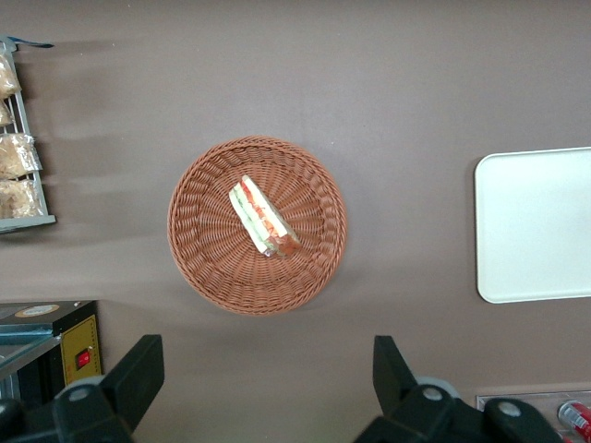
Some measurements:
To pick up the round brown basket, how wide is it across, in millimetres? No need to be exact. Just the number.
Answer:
292
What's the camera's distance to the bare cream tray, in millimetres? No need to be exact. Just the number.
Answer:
631
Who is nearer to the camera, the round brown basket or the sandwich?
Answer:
sandwich
